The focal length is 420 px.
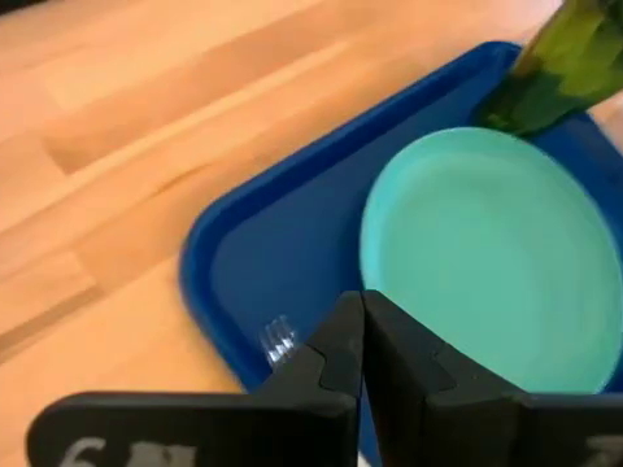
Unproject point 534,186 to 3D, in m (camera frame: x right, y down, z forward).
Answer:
(0.213, -0.045, 0.397)

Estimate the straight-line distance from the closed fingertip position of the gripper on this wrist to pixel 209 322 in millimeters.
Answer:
200

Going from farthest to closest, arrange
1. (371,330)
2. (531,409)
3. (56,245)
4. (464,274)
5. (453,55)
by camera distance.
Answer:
(453,55) → (464,274) → (56,245) → (371,330) → (531,409)

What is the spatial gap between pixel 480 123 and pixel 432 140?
0.300ft

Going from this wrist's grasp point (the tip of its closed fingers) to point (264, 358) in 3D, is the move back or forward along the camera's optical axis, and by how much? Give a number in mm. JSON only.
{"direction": "forward", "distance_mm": 198}

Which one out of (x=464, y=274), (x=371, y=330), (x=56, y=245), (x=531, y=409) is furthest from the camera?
(x=464, y=274)

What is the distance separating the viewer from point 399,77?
1.397 ft

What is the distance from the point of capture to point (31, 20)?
342 millimetres

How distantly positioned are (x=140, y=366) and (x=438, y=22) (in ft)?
1.482

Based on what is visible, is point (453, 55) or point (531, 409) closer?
point (531, 409)

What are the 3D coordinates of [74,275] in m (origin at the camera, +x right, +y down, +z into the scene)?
(-0.166, 0.030, 0.295)

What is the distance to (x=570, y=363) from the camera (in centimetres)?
34.9

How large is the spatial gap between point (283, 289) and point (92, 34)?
0.266 m

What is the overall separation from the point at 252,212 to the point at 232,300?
0.071 meters

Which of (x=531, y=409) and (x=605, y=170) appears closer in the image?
(x=531, y=409)

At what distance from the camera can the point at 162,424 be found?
0.036 metres

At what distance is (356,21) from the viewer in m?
0.433

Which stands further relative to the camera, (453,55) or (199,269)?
(453,55)

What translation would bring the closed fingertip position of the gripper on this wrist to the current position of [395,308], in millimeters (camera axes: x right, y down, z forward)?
(7, -3, -16)

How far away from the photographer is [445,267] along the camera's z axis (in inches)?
14.14

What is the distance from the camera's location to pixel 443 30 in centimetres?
46.3

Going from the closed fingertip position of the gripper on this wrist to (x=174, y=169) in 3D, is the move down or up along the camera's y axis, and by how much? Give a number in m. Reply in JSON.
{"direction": "up", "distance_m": 0.071}

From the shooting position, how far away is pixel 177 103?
35.4 cm

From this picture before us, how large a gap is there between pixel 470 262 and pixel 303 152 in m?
0.175

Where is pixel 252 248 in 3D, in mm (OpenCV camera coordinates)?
(-46, 12, 331)

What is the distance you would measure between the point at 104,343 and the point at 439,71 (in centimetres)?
37.9

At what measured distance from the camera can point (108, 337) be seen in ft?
0.947
